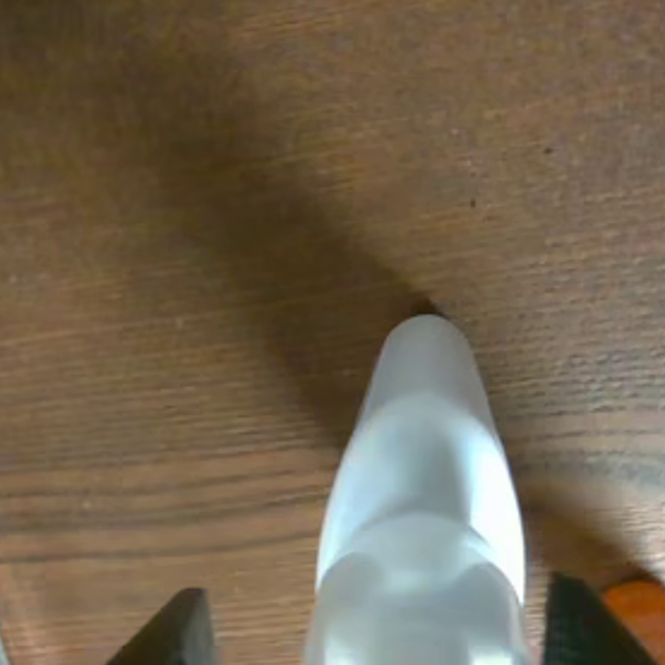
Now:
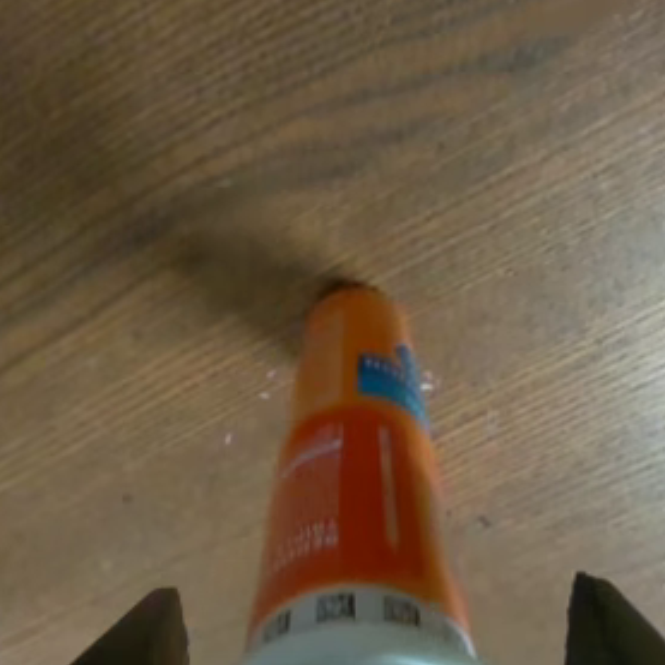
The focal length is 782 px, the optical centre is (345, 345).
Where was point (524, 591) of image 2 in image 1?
out of view
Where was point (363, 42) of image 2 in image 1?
out of view
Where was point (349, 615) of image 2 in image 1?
moved
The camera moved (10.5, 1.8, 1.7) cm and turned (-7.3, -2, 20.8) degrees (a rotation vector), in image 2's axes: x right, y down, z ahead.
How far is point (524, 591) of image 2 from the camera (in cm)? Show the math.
Same point in image 1: out of view, so can't triangulate
Depth by eye ≈ 23.1 cm
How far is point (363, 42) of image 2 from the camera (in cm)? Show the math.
Same point in image 1: out of view, so can't triangulate
Depth by eye ≈ 18.1 cm
